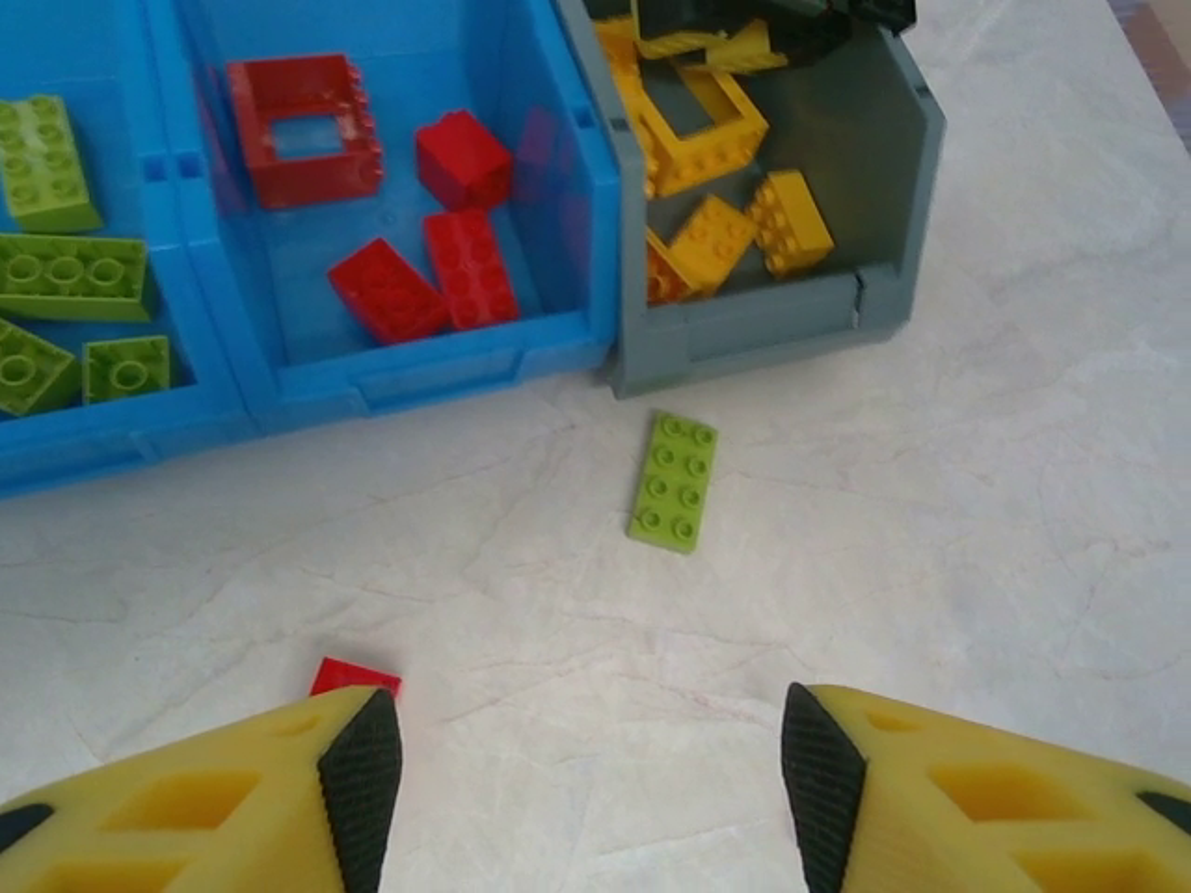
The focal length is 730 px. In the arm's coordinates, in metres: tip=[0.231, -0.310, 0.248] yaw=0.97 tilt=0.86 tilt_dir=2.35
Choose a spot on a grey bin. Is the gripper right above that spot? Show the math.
Grey bin: pixel (763, 320)
Where the gripper would land: (468, 739)
Gap right in the picture ≈ 0.119 m
Gap up in the picture ≈ 0.175 m
Picture right, in the arm's axes = (cos(yaw), sin(yaw)) = (cos(0.97), sin(0.97)) = (0.565, 0.825)
Picture up, in the arm's axes = (-sin(yaw), cos(yaw)) = (-0.825, 0.565)
Move = gap right × picture right + gap up × picture up = 0.119 × (0.565, 0.825) + 0.175 × (-0.825, 0.565) = (-0.077, 0.197) m
New position = tip + move = (0.231, -0.310) + (-0.077, 0.197) = (0.154, -0.113) m
Distance to move = √((-0.077)² + 0.197²) = 0.212 m
Lined up (within 0.02 m)? 0.212 ≥ 0.02, so no
